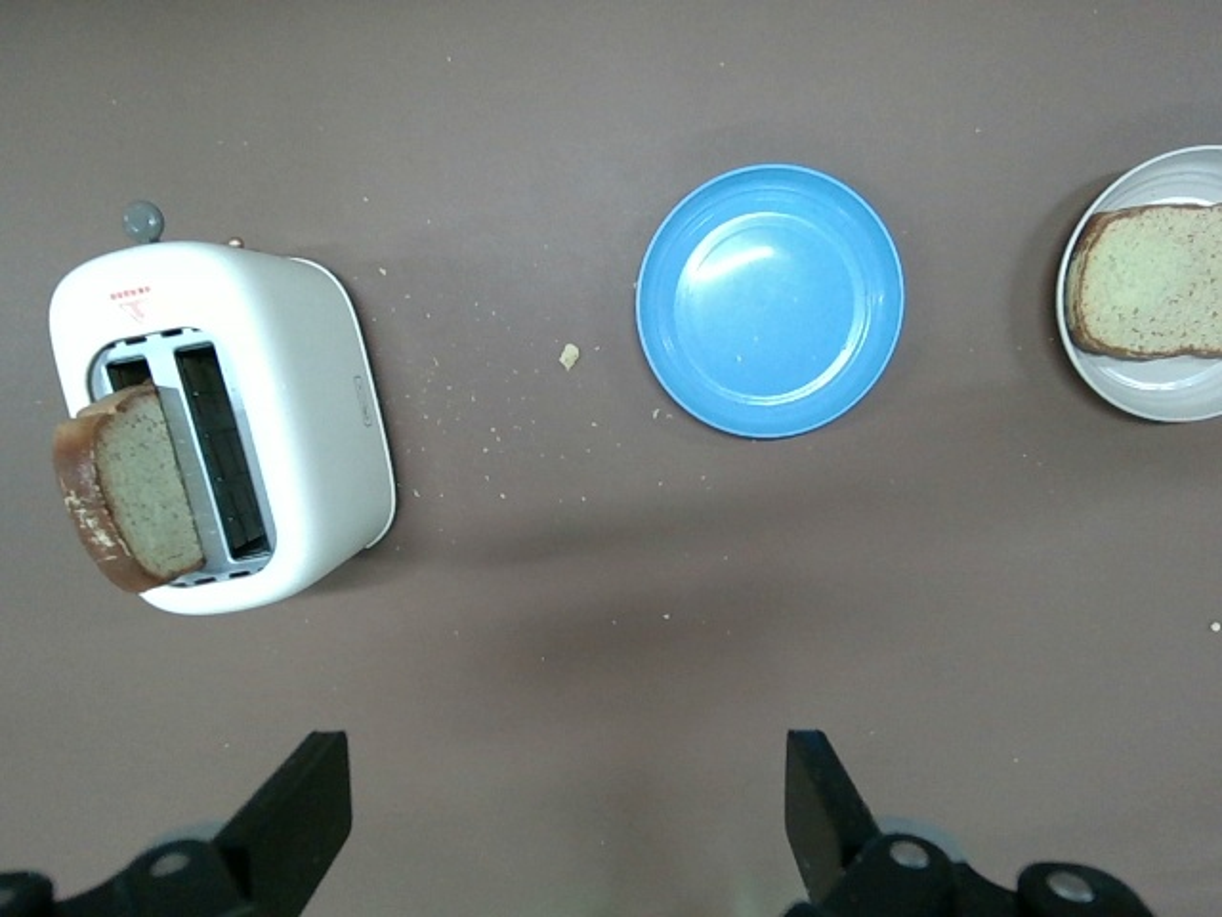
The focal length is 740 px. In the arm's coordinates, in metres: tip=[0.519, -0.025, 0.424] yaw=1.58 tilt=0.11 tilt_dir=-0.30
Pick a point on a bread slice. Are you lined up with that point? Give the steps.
Bread slice: pixel (117, 467)
Spot straight below the gripper: (622, 440)
Offset right in the image ≈ -0.257 m
Offset up in the image ≈ 0.024 m (measured parallel to the ground, though from here the point appears below the landing spot)
Image right, in the arm's axes = (cos(yaw), sin(yaw)) = (cos(1.58), sin(1.58)) = (-0.009, 1.000)
Image up, in the arm's axes = (-sin(yaw), cos(yaw)) = (-1.000, -0.009)
Move = offset right × image right + offset up × image up = -0.257 × (-0.009, 1.000) + 0.024 × (-1.000, -0.009) = (-0.022, -0.257) m
New position = tip + move = (0.519, -0.025) + (-0.022, -0.257) = (0.497, -0.282) m
Distance to move = √((-0.022)² + (-0.257)²) = 0.258 m
Lined up (within 0.02 m)? 0.258 ≥ 0.02, so no
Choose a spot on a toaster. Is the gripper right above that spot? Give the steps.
Toaster: pixel (243, 335)
Spot straight below the gripper: (622, 440)
Offset right in the image ≈ -0.212 m
Offset up in the image ≈ 0.090 m
Image right, in the arm's axes = (cos(yaw), sin(yaw)) = (cos(1.58), sin(1.58)) = (-0.009, 1.000)
Image up, in the arm's axes = (-sin(yaw), cos(yaw)) = (-1.000, -0.009)
Move = offset right × image right + offset up × image up = -0.212 × (-0.009, 1.000) + 0.090 × (-1.000, -0.009) = (-0.088, -0.213) m
New position = tip + move = (0.519, -0.025) + (-0.088, -0.213) = (0.431, -0.238) m
Distance to move = √((-0.088)² + (-0.213)²) = 0.230 m
Lined up (within 0.02 m)? 0.230 ≥ 0.02, so no
